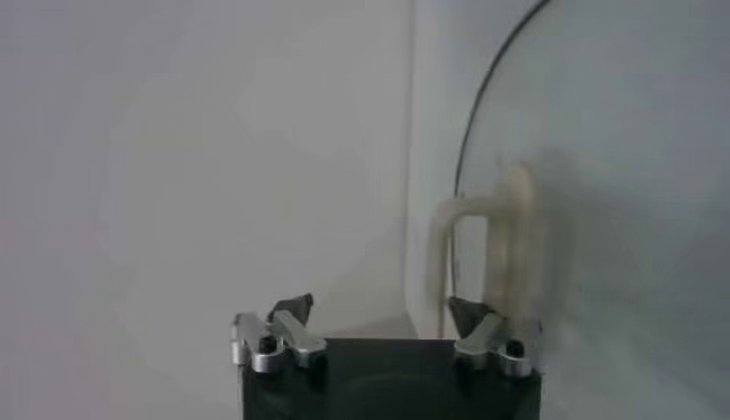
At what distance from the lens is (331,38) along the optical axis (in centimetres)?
46.2

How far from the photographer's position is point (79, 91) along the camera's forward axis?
446mm

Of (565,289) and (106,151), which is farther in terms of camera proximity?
(106,151)

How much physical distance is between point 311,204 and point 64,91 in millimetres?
325

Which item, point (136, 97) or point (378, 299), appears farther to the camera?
point (378, 299)

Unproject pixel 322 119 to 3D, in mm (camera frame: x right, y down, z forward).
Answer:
(-58, -120, 490)

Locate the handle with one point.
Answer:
(500, 247)

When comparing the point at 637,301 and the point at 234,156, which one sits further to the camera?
the point at 234,156

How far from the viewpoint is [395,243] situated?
55.3 centimetres

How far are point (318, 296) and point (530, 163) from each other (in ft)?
1.377

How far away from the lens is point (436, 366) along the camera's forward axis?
0.484 ft

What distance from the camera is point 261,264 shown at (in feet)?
1.767

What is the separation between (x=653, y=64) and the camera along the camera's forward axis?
132mm

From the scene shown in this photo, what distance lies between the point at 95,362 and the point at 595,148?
0.687 m

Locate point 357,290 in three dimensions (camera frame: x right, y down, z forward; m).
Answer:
(-0.014, 0.119, 0.569)

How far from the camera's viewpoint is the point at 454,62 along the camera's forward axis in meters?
0.331

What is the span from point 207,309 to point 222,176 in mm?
203

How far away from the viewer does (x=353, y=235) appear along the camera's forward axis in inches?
21.34
